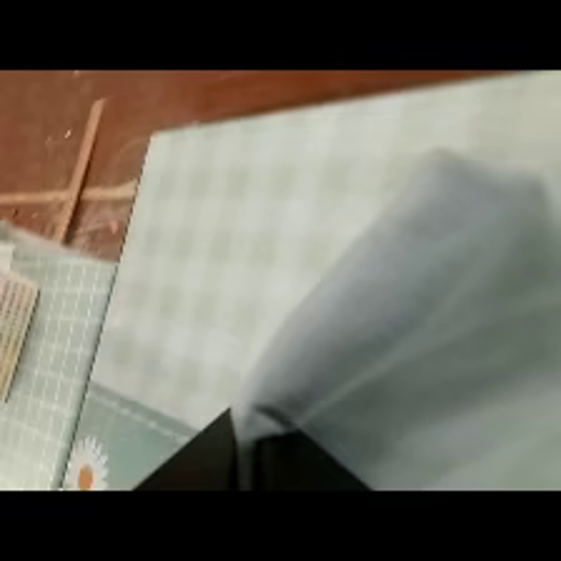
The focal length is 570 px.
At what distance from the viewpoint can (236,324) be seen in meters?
0.652

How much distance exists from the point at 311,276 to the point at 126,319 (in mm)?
348

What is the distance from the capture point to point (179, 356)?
0.722 metres

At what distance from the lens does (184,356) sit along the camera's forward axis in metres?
0.713

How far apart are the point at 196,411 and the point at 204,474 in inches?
21.59

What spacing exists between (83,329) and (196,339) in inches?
11.55

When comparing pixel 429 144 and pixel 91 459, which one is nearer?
pixel 429 144

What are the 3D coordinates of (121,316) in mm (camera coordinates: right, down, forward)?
(-178, 7, 837)

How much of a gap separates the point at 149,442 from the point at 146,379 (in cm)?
8.2

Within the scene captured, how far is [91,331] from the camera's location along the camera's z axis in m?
0.897

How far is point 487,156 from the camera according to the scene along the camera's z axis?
1.533ft

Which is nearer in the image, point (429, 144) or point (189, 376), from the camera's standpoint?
point (429, 144)

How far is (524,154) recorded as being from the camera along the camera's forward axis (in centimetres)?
44.8

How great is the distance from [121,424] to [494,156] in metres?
0.568

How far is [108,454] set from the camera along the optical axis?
79.9 centimetres

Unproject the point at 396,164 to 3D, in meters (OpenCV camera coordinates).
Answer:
(0.141, -0.136, 0.528)

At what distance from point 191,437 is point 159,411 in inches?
2.99

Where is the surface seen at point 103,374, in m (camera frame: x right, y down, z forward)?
(-0.206, 0.093, 0.846)

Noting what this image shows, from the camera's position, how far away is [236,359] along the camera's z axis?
0.643 meters

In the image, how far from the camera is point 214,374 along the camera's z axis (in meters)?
0.667
